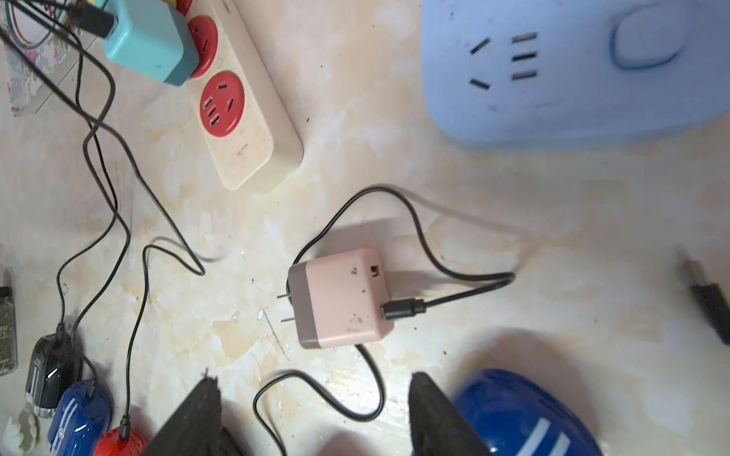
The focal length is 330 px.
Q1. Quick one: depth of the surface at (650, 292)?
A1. approximately 14.3 centimetres

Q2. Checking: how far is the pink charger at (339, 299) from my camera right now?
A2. approximately 16.1 centimetres

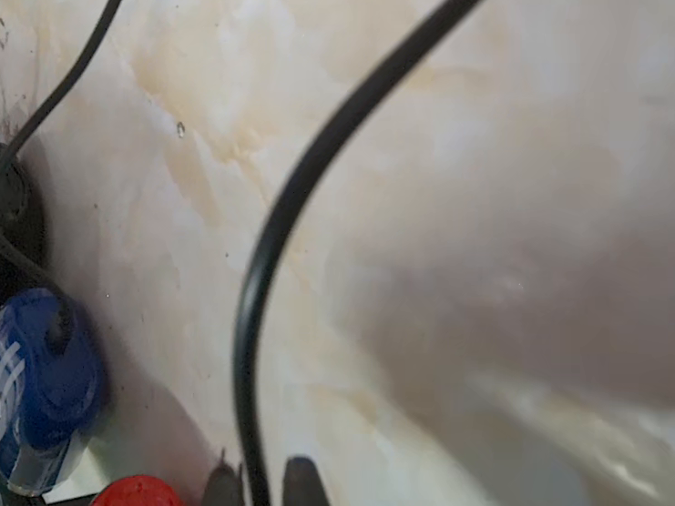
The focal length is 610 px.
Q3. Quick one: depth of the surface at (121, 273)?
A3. approximately 19.5 centimetres

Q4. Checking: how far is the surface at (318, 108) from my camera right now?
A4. approximately 11.2 centimetres

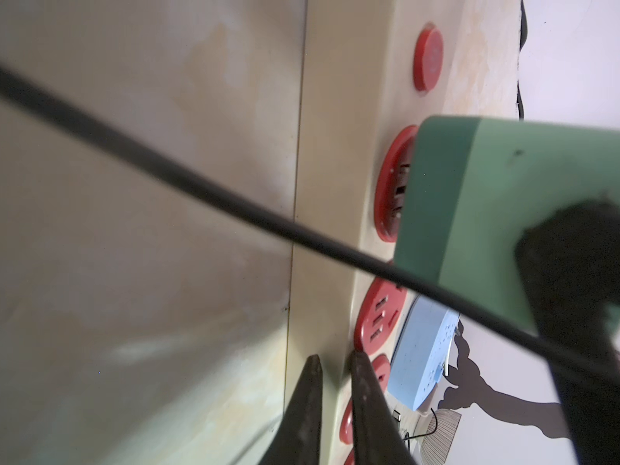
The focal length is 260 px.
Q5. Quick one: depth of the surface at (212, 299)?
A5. approximately 8.0 centimetres

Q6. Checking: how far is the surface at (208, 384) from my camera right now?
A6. approximately 8.8 centimetres

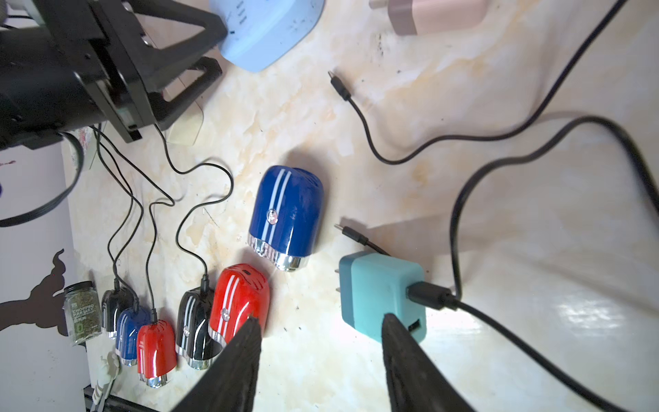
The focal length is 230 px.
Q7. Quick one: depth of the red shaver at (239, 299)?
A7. approximately 19.7 centimetres

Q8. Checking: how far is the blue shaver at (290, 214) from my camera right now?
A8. approximately 16.3 centimetres

